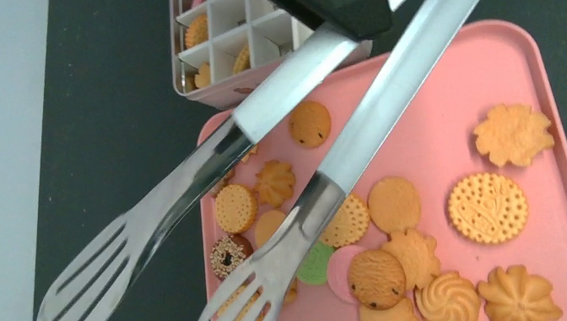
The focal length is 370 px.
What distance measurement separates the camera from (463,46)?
0.266 metres

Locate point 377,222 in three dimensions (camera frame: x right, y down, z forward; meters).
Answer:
(0.072, 0.047, 0.279)

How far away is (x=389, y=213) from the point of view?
276 millimetres

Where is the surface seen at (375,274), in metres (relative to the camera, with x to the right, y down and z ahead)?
(0.065, 0.081, 0.260)

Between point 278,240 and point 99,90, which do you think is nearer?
point 278,240

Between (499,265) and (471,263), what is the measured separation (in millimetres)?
17

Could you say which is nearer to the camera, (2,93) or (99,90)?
(99,90)

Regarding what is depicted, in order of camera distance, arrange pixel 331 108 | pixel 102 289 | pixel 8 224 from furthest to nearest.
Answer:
pixel 8 224 → pixel 331 108 → pixel 102 289

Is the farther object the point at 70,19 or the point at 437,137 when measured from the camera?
the point at 70,19

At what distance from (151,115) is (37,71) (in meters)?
0.340

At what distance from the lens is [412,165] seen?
276mm

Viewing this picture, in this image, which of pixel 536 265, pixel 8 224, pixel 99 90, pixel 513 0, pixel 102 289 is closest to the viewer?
pixel 102 289

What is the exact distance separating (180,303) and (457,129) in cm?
31.8

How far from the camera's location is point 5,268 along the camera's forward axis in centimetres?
55.3

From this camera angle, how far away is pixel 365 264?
267 mm

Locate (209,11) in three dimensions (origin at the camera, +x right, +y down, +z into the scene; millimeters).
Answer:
(-70, -141, 347)

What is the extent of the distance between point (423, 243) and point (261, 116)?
185 millimetres

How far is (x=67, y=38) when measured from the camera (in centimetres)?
59.1

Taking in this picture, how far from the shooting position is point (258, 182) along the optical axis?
1.120 ft

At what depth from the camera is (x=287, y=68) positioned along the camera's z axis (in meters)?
0.119

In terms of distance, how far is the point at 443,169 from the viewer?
0.867 feet

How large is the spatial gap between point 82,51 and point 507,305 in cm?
61.6

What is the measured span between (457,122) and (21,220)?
63.4cm
